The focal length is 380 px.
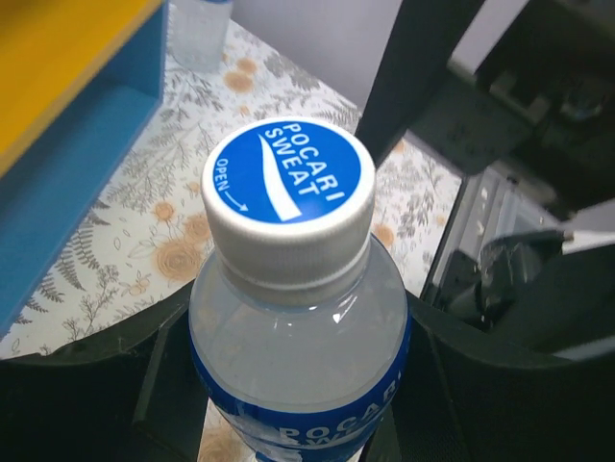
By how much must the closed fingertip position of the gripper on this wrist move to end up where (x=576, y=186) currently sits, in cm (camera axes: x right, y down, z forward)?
(11.4, -3.8, 0.3)

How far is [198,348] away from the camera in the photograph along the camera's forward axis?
3.61 inches

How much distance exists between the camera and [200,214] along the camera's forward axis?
0.39m

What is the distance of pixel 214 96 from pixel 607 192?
0.44 metres

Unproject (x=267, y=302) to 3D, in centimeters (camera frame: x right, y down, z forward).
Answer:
(-0.6, 1.4, 7.6)

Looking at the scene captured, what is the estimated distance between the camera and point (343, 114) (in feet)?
1.83

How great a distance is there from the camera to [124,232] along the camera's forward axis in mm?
354

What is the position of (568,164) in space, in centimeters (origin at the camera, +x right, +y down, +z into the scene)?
(10.6, -2.8, 14.8)

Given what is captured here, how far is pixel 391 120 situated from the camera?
0.13m

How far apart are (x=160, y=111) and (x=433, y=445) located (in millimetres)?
451

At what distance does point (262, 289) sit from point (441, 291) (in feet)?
1.35

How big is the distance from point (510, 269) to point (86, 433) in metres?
0.35

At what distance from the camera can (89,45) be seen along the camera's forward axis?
10.39 inches

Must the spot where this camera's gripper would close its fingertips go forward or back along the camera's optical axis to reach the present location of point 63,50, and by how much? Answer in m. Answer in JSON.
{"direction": "forward", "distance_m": 0.104}

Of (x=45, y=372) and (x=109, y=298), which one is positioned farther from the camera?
(x=109, y=298)

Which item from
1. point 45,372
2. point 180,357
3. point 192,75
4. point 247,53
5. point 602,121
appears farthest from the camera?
point 247,53

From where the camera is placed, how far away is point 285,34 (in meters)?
0.60

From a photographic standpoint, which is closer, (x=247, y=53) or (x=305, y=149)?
(x=305, y=149)

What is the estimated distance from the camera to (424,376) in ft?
0.29

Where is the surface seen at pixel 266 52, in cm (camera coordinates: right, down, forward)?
(-5.1, -27.6, 56.9)

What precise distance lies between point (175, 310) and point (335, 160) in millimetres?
62

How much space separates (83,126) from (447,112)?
36.9 cm

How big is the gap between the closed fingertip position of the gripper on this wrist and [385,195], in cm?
37.7

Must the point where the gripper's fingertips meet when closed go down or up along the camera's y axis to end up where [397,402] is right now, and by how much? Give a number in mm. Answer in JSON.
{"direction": "down", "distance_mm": 32}

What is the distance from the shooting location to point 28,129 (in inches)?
8.58

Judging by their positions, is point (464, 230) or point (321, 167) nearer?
point (321, 167)

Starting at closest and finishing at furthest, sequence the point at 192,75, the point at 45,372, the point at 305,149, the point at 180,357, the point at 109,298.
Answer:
the point at 45,372 < the point at 305,149 < the point at 180,357 < the point at 109,298 < the point at 192,75
